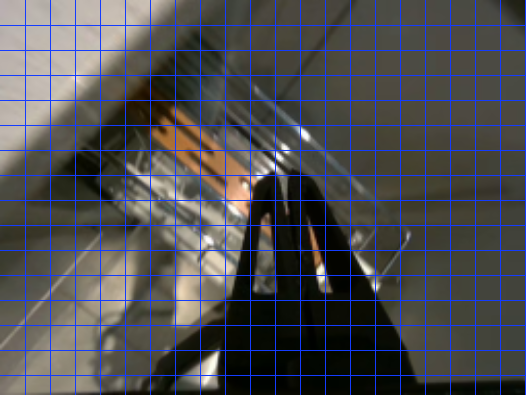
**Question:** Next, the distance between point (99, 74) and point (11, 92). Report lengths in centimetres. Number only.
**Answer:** 3.3

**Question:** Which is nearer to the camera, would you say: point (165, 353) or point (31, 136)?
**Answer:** point (31, 136)

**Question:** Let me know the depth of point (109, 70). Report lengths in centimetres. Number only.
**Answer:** 14.7

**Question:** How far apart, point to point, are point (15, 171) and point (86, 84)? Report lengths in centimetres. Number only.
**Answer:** 4.6

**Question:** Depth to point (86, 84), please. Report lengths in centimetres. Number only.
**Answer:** 14.3

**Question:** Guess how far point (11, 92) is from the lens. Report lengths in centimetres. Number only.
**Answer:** 13.7

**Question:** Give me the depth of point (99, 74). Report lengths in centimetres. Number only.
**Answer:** 14.4

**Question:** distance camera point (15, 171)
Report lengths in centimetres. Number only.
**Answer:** 14.4

